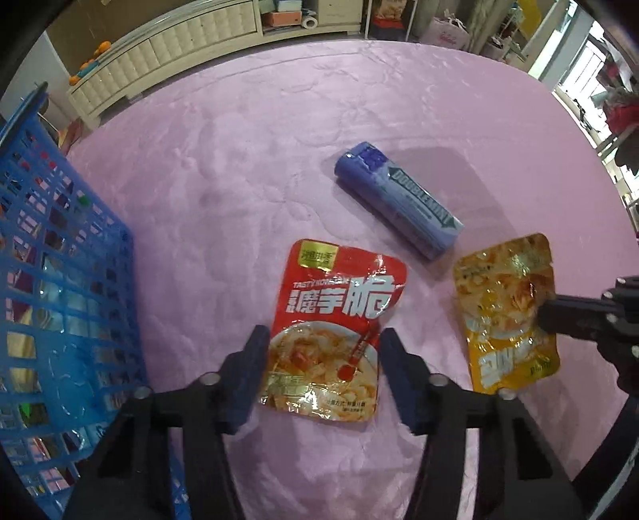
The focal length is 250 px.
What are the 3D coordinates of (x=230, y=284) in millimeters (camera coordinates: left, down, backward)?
(47, 8, -118)

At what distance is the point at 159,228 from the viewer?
0.127 metres

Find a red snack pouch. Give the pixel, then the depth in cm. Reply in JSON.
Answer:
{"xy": [337, 328], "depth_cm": 10.7}

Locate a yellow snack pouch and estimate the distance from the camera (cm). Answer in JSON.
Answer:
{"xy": [507, 308], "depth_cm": 10.3}

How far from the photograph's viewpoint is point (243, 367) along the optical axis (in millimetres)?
81

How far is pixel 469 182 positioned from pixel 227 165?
0.531 ft

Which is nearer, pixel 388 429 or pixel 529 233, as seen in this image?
pixel 388 429

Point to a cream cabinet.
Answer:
[167, 60]

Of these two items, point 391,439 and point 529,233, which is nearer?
point 391,439

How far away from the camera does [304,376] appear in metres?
0.103

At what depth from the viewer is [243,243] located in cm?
12.4

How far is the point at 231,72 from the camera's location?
177 mm

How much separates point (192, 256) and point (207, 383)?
0.075 m

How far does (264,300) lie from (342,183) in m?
0.078

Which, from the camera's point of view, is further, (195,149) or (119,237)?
(195,149)

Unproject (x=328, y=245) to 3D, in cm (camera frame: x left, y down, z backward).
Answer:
(-0.3, -1.1, -12.0)

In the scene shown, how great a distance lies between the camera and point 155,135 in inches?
5.98

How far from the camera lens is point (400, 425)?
9.8 centimetres

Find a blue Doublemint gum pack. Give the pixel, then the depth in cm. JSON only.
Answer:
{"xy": [399, 204], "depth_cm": 12.2}

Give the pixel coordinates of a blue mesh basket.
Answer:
[60,304]

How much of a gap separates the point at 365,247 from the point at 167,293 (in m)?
0.111

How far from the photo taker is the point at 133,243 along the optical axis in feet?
0.407
